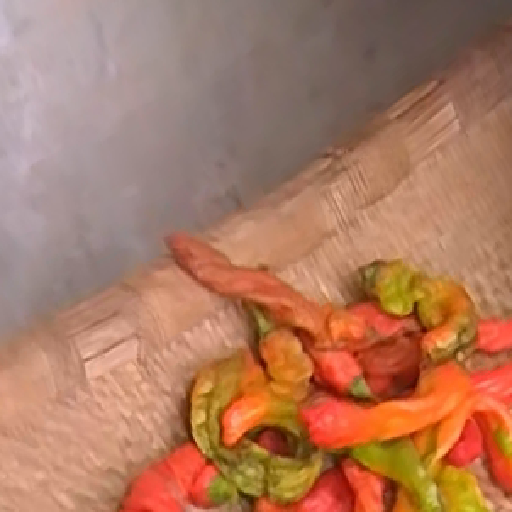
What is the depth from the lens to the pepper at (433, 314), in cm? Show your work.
Opposite edges: (375, 260), (463, 359)
Actual size parallel to the image plane ≈ 7.5 cm
Size in the image = √((463 - 375)² + (359 - 260)²) = 132 px
Focal length ≈ 960 px
Depth = focal length · actual size / size in the image = 960 · 7.5 / 132 = 54.5 cm
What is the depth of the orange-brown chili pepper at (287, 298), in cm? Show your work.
Opposite edges: (167, 238), (379, 343)
Actual size parallel to the image plane ≈ 12.9 cm
Size in the image = √((379 - 167)² + (343 - 238)²) = 237 px
Depth = focal length · actual size / size in the image = 960 · 12.9 / 237 = 52.3 cm
